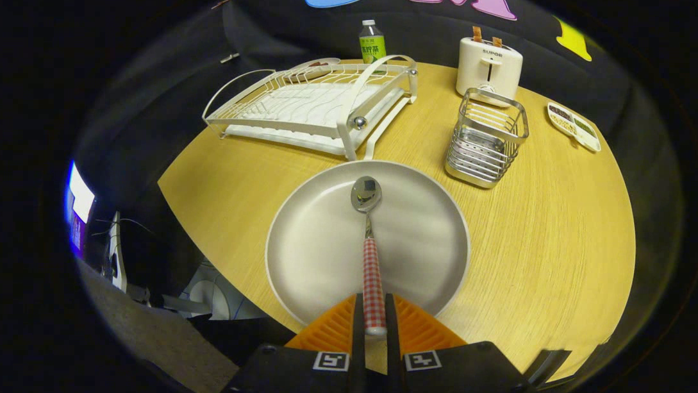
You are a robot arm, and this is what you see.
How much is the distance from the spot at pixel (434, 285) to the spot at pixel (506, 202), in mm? 136 mm
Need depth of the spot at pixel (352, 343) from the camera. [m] 0.074 m
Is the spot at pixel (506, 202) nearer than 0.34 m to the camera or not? yes
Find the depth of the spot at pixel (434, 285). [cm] 15.0 cm
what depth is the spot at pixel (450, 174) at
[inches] 8.6 in
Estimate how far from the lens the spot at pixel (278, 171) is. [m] 0.299 m
